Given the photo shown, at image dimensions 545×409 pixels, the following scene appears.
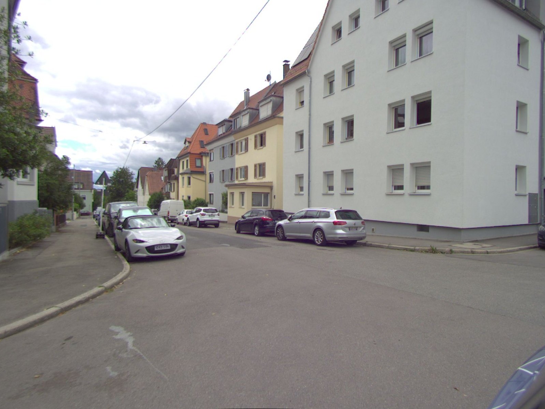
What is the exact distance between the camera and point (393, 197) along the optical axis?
1594 centimetres

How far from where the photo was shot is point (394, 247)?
41.1 ft

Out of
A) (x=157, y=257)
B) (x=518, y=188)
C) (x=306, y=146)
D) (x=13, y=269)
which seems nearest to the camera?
(x=13, y=269)

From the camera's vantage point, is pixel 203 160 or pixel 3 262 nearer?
pixel 3 262

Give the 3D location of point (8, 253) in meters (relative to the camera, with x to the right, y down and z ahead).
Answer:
(-7.39, 1.32, 9.16)

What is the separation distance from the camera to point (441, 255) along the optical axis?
10.5 m

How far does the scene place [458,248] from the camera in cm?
1128

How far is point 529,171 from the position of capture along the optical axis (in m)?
16.0

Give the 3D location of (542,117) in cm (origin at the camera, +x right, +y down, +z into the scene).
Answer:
(1281, -396, 1660)

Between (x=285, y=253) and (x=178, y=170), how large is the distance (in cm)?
5567

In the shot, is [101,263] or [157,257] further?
[157,257]

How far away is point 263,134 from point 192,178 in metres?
25.6

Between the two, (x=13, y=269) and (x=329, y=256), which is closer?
(x=13, y=269)

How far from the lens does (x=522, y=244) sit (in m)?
12.1

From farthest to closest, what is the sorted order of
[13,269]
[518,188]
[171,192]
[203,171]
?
[171,192], [203,171], [518,188], [13,269]

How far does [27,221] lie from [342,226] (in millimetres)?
11586

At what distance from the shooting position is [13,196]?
540 inches

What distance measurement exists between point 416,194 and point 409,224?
1339 mm

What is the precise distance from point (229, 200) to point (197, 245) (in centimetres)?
2166

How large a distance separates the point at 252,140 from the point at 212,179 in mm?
13236

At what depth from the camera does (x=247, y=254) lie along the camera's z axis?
1021cm

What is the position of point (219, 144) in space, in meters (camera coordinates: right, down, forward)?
(-6.83, -7.45, 43.37)

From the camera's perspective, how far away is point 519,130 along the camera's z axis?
15331 millimetres
